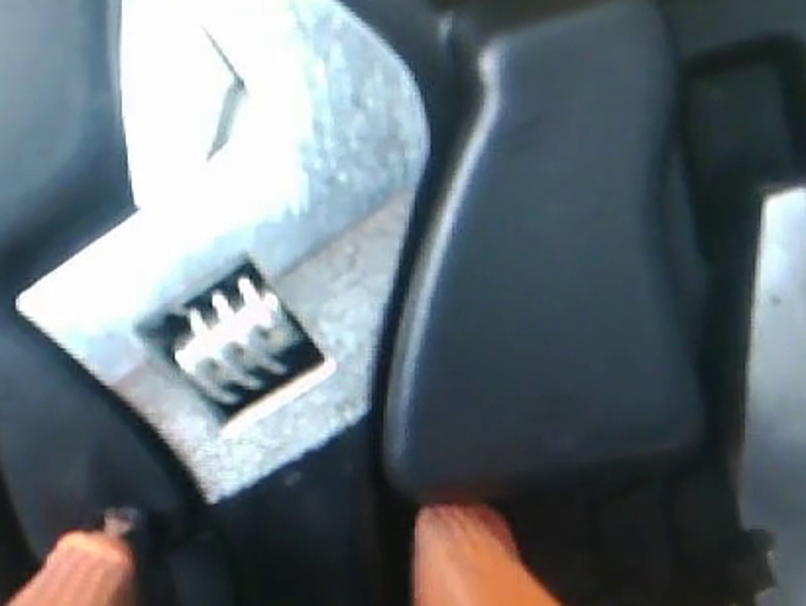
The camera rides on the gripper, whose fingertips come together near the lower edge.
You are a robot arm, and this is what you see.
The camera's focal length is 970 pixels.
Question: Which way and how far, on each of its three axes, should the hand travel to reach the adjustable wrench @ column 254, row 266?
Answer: left: 0.1 inches, then up: 1.7 inches, then back: 0.3 inches

